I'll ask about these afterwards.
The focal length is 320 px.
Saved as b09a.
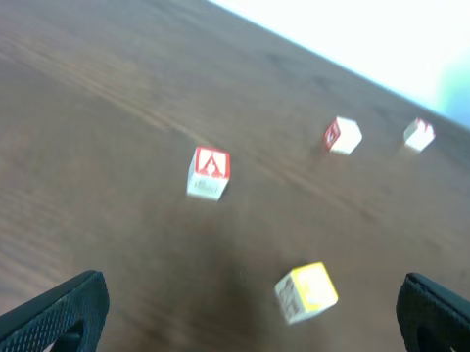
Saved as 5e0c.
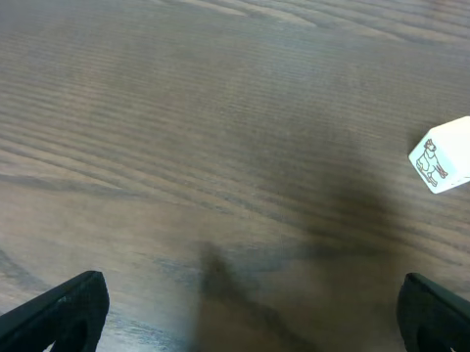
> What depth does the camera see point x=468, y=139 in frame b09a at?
56.4 centimeters
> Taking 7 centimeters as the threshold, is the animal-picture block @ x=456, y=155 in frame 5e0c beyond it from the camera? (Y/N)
Y
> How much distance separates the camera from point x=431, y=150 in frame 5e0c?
17.9 centimeters
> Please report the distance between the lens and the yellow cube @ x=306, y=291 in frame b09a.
22.2 centimeters
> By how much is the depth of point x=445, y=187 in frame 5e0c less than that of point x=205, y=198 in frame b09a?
10.1 centimeters
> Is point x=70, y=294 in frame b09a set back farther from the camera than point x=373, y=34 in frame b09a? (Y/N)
N
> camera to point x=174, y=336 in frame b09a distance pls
20.6 centimeters
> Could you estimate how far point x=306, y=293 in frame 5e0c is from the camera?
16.7 centimeters
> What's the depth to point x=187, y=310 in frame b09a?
21.9 centimeters
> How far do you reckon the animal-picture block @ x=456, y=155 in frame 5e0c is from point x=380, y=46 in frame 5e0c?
12.6 centimeters
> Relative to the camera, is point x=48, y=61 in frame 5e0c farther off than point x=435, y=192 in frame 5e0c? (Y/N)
Y
